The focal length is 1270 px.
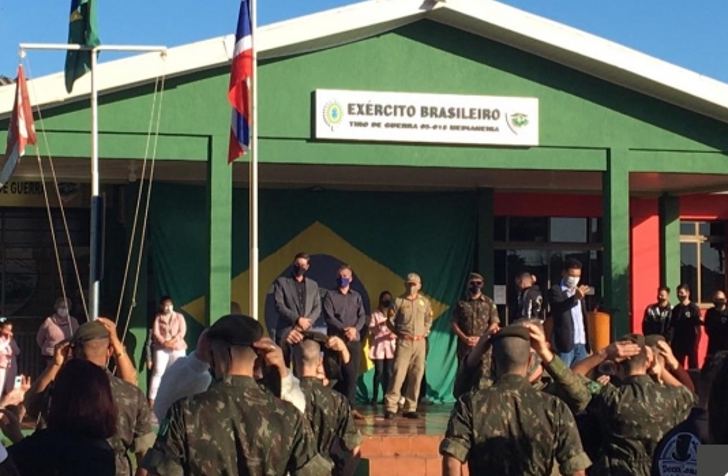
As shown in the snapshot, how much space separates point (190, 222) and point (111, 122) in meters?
4.58

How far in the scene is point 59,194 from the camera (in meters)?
19.1

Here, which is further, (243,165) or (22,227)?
(22,227)

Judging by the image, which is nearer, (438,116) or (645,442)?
(645,442)

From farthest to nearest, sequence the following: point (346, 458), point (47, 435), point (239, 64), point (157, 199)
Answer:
1. point (157, 199)
2. point (239, 64)
3. point (346, 458)
4. point (47, 435)

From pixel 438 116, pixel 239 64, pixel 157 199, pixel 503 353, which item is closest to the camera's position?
pixel 503 353

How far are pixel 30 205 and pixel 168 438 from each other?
1527cm

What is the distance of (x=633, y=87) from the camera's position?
52.5 feet

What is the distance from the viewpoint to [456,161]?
15441 mm

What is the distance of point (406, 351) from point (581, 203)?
5.83 metres

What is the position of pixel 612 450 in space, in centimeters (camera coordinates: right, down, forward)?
(127, 108, 645)

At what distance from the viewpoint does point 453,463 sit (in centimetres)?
582

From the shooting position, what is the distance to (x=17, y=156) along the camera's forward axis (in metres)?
12.8

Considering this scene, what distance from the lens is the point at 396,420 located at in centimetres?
1563

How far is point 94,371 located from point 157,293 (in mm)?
13734

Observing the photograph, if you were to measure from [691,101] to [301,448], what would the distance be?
474 inches

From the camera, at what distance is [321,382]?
700 centimetres

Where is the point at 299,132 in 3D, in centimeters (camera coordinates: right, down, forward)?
(-76, -123, 1493)

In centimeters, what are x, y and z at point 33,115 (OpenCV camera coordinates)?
(-368, -137, 1423)

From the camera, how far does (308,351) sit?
23.1ft

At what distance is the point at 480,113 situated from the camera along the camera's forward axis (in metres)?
15.4

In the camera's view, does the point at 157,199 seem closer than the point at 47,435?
No

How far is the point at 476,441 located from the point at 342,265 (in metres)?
13.6
